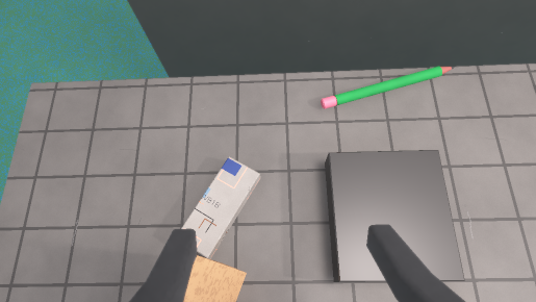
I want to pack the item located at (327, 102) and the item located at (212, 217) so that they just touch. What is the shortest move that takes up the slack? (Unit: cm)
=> 8.3 centimeters
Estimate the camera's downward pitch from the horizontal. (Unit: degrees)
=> 69°
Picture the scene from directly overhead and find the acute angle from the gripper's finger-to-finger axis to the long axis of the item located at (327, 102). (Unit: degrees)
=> 15°
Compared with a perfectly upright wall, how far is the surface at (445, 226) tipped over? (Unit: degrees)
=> 90°
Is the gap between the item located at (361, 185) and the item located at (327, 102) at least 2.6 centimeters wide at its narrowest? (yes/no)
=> Yes
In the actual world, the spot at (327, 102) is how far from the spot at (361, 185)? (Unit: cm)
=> 8.3 centimeters
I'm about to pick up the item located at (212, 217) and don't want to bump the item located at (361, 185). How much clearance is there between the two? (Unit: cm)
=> 5.3 centimeters
